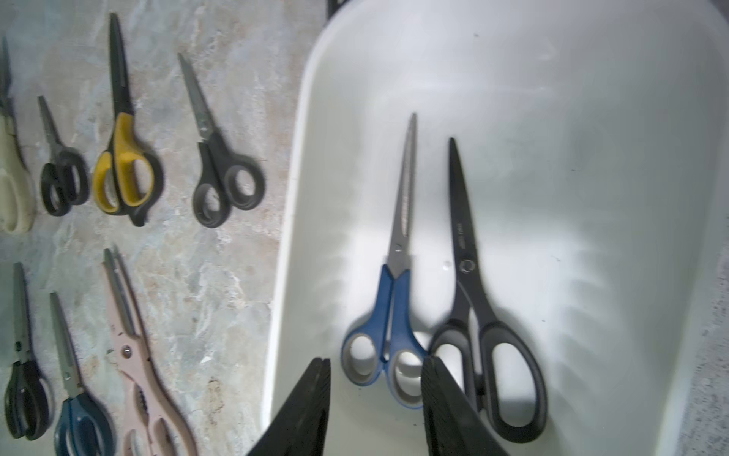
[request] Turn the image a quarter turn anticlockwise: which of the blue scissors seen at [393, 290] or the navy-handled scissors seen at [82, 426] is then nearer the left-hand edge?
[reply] the blue scissors
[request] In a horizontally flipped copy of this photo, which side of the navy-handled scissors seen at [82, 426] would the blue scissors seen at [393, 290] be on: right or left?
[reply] left
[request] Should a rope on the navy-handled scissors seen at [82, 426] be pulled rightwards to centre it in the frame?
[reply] yes
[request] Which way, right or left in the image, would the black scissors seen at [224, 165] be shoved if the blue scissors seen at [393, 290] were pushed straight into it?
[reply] left
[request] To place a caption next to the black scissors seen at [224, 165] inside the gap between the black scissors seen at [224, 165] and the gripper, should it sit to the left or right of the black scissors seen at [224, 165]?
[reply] right
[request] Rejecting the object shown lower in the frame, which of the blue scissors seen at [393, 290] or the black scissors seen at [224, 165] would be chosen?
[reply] the black scissors
